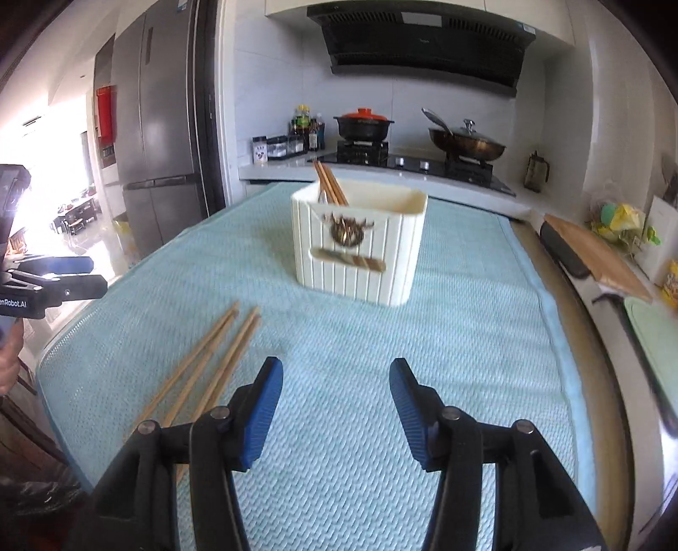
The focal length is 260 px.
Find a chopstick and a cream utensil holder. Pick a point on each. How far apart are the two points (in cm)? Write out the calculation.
Chopstick: at (222, 320), depth ≈ 30.2 cm
Cream utensil holder: at (359, 251), depth ≈ 29.8 cm
Difference in the image plane ≈ 18.6 cm
Depth difference = 30.2 - 29.8 = 0.4 cm
Straight-line distance = sqrt(difference in the image plane^2 + depth difference^2) = sqrt(18.6^2 + 0.4^2) = 18.6 cm
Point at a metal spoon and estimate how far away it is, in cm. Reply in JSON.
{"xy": [429, 113], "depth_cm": 58.9}
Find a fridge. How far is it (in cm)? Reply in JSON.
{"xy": [168, 131], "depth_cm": 79.4}
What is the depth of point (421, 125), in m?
1.035
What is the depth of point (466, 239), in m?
0.510
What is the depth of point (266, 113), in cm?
90.9
